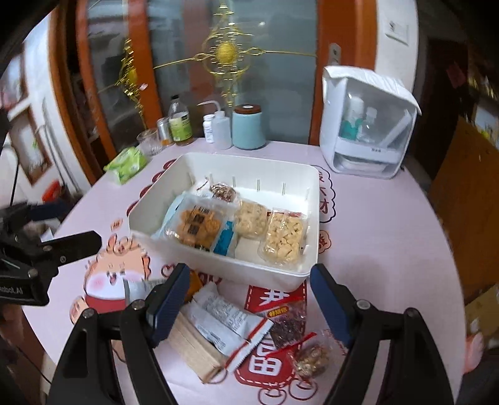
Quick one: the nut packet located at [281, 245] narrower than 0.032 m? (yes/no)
No.
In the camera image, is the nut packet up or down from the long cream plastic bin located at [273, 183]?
Down.
